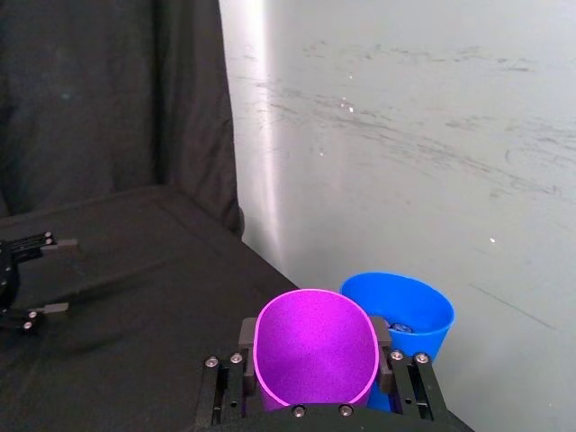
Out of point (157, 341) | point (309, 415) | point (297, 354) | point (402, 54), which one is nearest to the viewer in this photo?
point (309, 415)

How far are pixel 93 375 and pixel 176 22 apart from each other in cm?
70.6

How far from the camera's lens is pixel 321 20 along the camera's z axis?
69.5 centimetres

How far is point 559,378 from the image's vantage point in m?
0.50

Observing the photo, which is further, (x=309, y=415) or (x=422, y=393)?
(x=422, y=393)

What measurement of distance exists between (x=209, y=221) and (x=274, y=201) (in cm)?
40.4

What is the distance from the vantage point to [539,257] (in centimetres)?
47.6

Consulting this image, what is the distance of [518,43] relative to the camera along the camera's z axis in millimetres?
431

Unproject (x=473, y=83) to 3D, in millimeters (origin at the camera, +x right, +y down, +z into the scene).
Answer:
(258, -185, 487)

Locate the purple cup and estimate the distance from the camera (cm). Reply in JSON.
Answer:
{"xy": [314, 346], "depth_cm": 17.3}

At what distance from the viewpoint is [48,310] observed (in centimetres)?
31.7

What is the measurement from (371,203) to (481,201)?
227 millimetres

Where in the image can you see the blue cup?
(407, 309)

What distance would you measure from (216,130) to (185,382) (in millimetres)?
614

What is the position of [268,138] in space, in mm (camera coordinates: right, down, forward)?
(-51, -216, 976)

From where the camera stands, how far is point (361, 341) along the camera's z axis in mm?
159

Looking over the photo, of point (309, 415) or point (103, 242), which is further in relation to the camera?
point (103, 242)

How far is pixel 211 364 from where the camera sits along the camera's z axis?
13.9 centimetres

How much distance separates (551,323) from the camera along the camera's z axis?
19.16 inches
